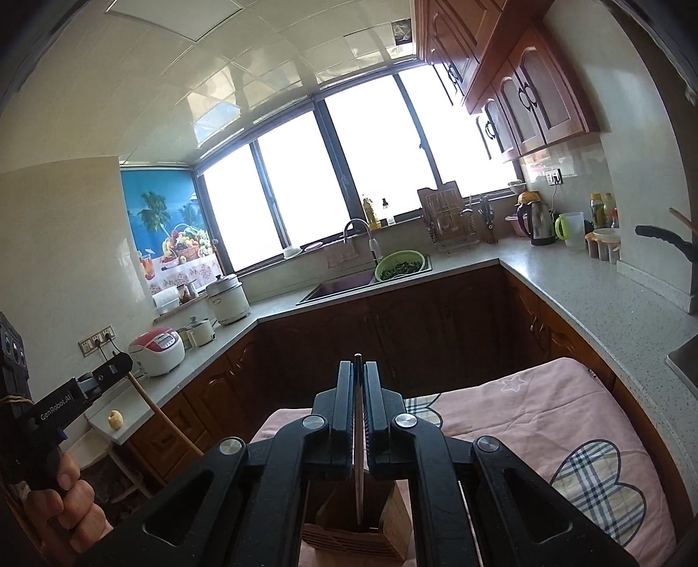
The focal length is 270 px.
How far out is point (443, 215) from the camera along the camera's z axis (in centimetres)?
145.0

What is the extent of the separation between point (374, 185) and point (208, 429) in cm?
176.1

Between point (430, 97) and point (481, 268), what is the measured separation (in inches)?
51.85

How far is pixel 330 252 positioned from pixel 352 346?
2.380 feet

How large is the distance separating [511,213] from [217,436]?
2.04 m

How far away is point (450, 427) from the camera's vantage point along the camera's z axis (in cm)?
41.5

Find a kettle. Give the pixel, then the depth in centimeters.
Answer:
(539, 223), 101.9 centimeters

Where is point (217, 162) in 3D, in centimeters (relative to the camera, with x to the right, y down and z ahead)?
(-117.6, -117.8, 187.9)

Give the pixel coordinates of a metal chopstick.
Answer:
(359, 476)

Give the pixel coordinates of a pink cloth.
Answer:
[545, 415]

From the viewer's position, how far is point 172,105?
0.99m

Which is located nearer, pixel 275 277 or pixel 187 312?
pixel 187 312

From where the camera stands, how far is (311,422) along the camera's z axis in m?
0.08

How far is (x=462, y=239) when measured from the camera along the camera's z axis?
4.804 feet

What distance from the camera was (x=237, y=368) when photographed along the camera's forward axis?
1283 millimetres

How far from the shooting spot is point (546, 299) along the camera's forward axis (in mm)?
624

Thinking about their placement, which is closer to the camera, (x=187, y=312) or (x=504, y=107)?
(x=504, y=107)

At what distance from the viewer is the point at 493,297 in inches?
45.18

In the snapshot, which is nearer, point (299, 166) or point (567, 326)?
point (567, 326)

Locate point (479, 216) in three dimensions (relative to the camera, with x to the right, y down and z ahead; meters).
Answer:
(0.731, -0.484, 1.400)
